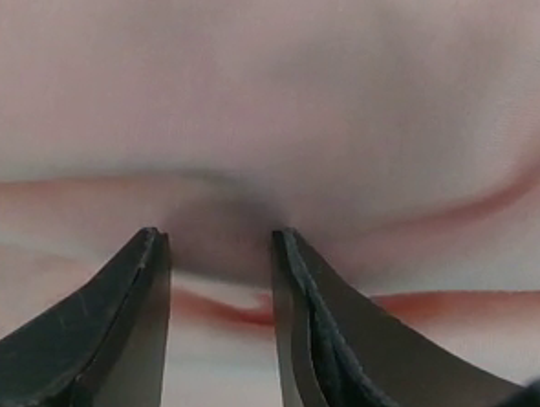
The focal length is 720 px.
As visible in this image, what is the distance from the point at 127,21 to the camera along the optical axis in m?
0.14

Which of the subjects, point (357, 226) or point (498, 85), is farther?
point (357, 226)

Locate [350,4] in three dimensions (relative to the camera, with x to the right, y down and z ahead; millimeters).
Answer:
(15, -37, 135)

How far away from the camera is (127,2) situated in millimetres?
138

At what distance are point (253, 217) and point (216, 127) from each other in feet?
0.08

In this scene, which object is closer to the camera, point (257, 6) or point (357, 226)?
point (257, 6)

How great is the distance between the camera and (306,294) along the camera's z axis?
0.344 ft

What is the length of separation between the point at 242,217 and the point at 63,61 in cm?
5.2

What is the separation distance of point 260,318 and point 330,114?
0.199ft

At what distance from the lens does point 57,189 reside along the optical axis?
165 millimetres

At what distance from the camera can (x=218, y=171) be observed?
156 mm

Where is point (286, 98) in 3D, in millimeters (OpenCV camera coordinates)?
(3, -21, 146)

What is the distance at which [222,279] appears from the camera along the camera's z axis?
0.571ft

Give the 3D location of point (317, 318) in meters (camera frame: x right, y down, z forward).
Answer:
(0.006, 0.015, 0.097)

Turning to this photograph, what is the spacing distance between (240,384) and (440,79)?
0.10 m

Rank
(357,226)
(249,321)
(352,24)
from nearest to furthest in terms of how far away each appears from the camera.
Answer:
(352,24) → (357,226) → (249,321)

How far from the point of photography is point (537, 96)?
0.14 metres

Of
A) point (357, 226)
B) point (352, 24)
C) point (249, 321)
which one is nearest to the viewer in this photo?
point (352, 24)

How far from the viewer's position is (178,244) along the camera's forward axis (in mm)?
171

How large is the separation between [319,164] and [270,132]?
13 mm

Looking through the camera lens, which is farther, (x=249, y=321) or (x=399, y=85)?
(x=249, y=321)

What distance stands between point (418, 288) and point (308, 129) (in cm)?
4.4

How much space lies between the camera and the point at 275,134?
0.15 m
